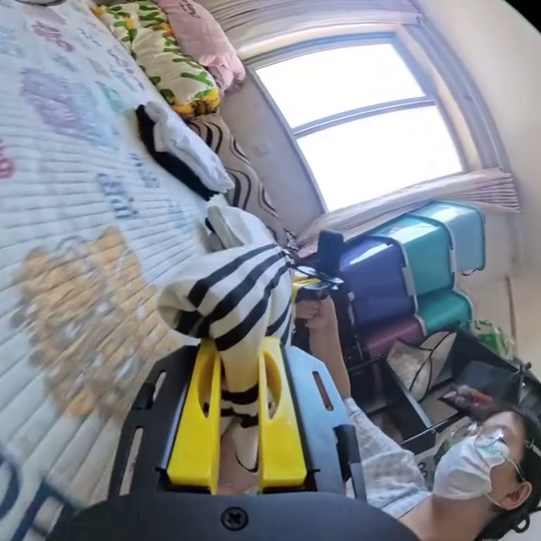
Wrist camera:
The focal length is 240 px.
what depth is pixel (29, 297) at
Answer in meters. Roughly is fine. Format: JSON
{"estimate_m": 0.11}
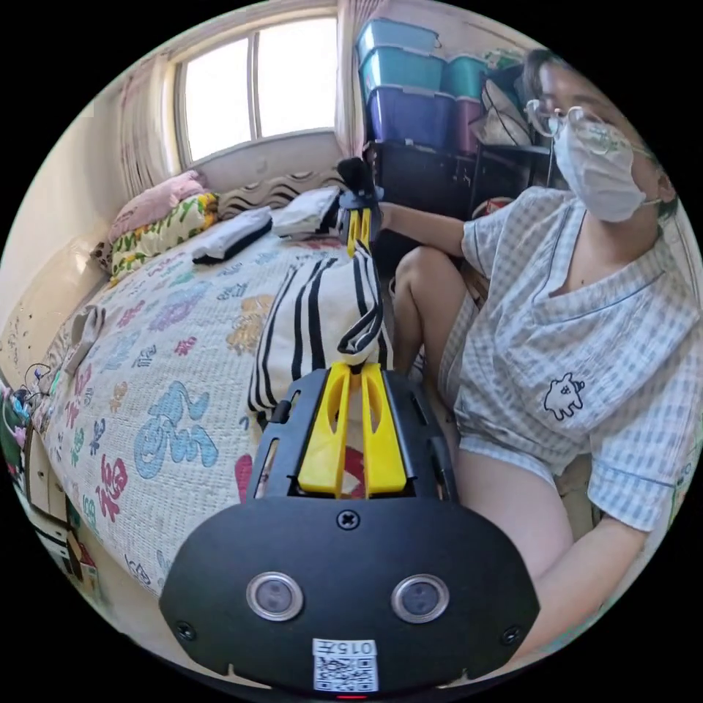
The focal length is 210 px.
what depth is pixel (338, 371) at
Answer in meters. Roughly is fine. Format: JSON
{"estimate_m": 0.11}
